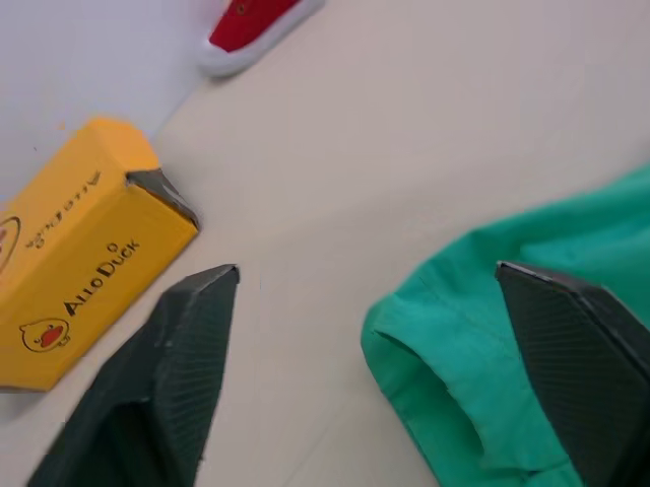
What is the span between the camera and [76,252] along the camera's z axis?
28.3 cm

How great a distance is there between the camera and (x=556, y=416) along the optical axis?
7.9 cm

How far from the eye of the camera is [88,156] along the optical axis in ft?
1.031

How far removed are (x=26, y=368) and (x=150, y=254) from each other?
12.5 centimetres

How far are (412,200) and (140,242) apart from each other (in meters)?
0.207

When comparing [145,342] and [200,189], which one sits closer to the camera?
[145,342]

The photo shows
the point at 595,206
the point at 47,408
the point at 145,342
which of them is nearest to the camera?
the point at 145,342

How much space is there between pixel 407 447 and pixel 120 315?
254 millimetres

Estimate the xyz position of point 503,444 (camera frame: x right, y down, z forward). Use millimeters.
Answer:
(60, 68, 134)

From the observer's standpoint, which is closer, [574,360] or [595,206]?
[574,360]

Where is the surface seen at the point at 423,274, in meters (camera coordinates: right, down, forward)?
(0.042, 0.014, 0.174)

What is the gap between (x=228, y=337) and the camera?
0.094m

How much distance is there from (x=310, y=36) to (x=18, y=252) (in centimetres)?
30.6

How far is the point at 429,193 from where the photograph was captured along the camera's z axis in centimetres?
21.5

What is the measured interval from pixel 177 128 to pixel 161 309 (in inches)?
16.20

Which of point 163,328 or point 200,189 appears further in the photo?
point 200,189

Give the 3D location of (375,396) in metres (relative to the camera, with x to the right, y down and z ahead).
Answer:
(0.022, 0.066, 0.173)

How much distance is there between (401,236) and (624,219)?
9.5cm

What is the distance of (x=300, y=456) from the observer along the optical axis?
17.9cm

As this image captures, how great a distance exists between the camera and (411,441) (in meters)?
0.157

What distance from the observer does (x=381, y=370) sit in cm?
17.2

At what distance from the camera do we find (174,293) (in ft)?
0.249

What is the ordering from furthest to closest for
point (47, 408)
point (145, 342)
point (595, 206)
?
point (47, 408) > point (595, 206) > point (145, 342)
